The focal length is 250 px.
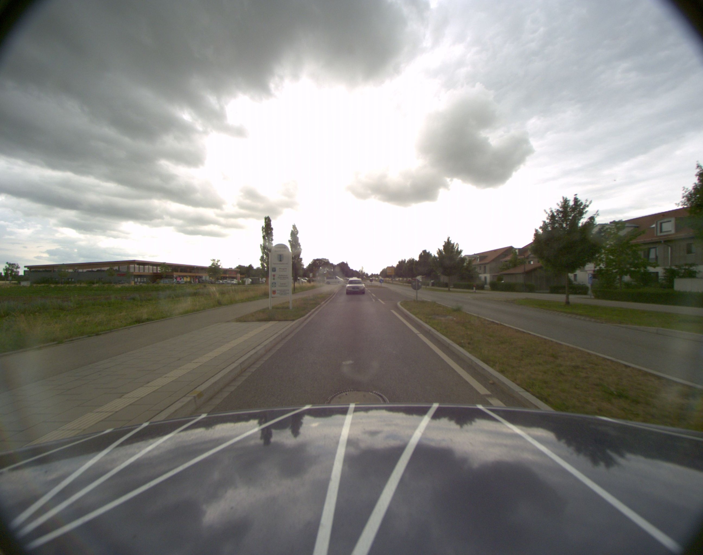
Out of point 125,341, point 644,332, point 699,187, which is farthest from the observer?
point 699,187

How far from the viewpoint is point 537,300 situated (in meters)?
17.9

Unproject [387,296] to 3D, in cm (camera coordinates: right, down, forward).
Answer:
(276, 130, 1988)

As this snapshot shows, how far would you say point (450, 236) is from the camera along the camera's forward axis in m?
33.5

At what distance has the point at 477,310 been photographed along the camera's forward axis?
451 inches

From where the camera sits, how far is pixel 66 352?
5607 millimetres

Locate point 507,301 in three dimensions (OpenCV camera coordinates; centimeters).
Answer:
(1099, 153, 1760)

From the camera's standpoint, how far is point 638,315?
1143cm

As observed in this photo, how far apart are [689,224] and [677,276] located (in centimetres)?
2623

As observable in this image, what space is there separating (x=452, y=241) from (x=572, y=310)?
72.2ft

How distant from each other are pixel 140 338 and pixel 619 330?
46.2 ft

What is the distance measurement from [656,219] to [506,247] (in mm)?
36477

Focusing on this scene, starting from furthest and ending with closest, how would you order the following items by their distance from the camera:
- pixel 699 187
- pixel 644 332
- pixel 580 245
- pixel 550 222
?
pixel 550 222
pixel 580 245
pixel 699 187
pixel 644 332

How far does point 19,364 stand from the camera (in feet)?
15.9

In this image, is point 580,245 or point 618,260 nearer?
point 580,245

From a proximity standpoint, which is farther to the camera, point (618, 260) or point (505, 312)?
point (618, 260)

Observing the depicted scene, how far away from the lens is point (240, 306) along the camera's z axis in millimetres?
14069

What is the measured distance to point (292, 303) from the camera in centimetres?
1466

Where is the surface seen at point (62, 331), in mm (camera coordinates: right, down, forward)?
(-10348, 1805, 8793)

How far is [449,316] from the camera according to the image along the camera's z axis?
947 centimetres

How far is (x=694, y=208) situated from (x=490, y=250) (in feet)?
235

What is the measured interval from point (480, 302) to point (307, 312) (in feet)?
37.5

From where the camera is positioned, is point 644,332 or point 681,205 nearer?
point 644,332
